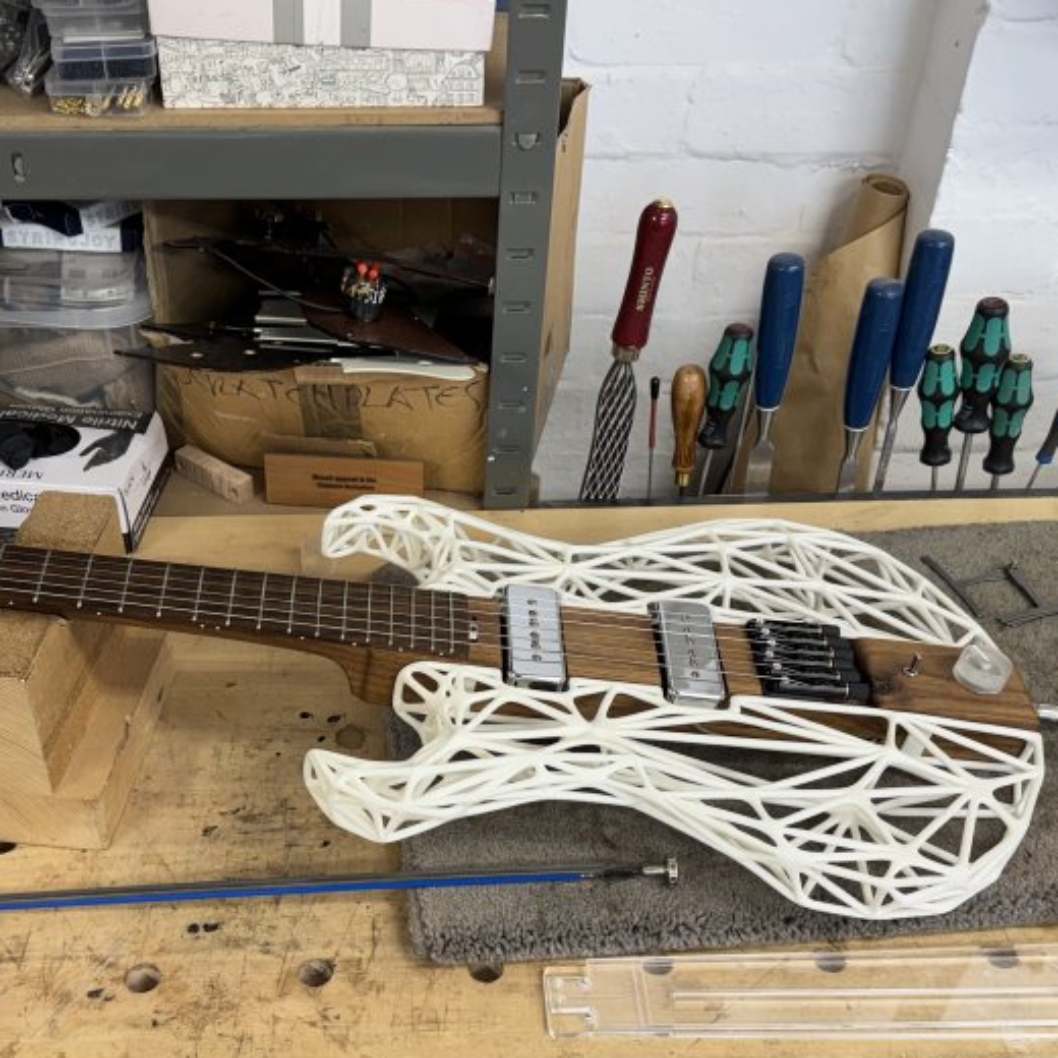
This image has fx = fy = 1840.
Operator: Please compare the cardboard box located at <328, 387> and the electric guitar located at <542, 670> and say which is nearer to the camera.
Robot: The electric guitar
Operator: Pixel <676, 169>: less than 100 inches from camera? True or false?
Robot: True
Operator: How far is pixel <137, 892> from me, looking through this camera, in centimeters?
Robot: 106.9 centimeters
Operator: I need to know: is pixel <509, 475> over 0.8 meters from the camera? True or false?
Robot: True
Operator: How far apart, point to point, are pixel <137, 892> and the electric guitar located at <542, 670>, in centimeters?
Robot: 26.9 centimeters
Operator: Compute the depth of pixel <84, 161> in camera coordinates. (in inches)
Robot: 46.4 inches
